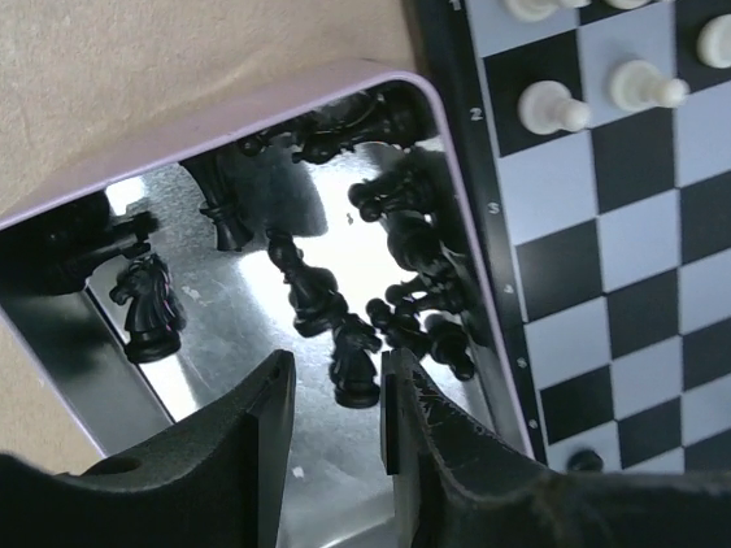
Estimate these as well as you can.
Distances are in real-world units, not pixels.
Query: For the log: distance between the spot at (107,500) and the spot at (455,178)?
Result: 11cm
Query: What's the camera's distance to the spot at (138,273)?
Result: 17cm
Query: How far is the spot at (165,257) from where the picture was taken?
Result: 18cm
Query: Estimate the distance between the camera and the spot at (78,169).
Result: 15cm
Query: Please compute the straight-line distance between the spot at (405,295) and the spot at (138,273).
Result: 9cm
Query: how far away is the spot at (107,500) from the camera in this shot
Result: 4cm
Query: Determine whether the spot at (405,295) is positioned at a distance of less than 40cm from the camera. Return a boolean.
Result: true
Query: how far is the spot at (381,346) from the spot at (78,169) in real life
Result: 11cm
